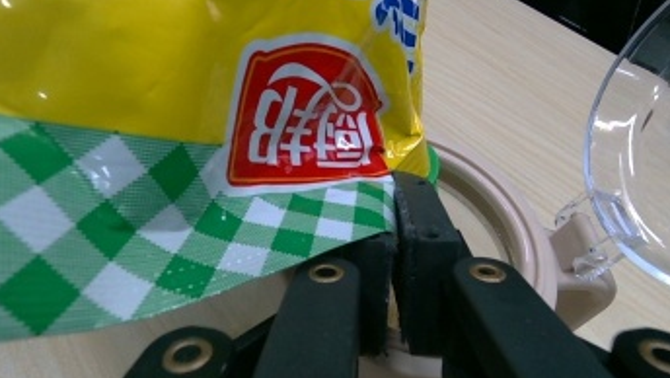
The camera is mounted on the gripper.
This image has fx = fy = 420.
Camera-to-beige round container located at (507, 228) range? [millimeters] 122
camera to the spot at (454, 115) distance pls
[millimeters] 311
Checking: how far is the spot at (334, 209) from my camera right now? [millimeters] 85
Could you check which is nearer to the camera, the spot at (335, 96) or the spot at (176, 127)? spot at (176, 127)
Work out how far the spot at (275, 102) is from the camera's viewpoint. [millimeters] 81
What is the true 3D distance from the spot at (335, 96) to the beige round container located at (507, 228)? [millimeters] 67
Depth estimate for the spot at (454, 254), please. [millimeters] 77
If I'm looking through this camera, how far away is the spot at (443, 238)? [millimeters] 78
